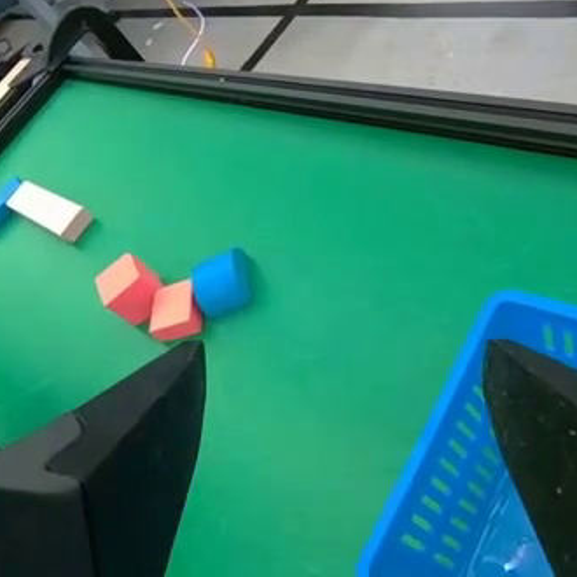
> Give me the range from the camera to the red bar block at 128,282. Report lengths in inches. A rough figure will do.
Depth: 14 in.
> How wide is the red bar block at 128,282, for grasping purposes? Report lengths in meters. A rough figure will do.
Roughly 0.04 m.
